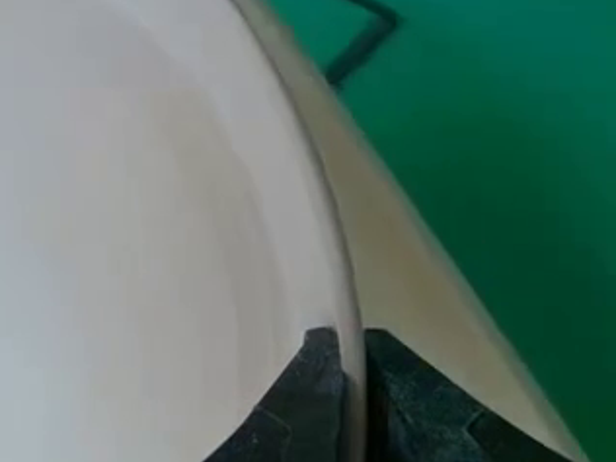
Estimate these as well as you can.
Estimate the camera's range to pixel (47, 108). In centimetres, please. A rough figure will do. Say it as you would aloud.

fifteen centimetres

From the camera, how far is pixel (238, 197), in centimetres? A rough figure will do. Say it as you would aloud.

thirteen centimetres

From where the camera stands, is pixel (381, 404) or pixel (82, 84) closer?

pixel (381, 404)

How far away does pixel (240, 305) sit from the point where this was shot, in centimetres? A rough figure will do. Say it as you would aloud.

thirteen centimetres

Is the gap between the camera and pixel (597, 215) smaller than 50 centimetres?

yes

